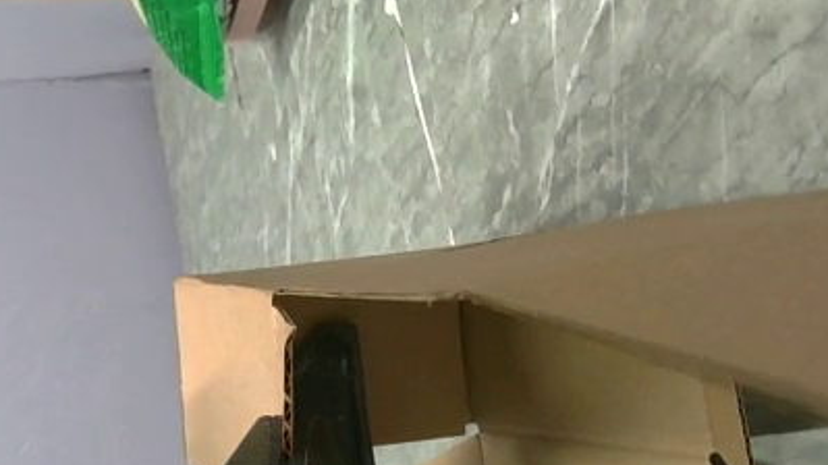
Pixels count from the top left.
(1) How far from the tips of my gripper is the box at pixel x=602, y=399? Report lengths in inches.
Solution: About 4.2 inches from the box.
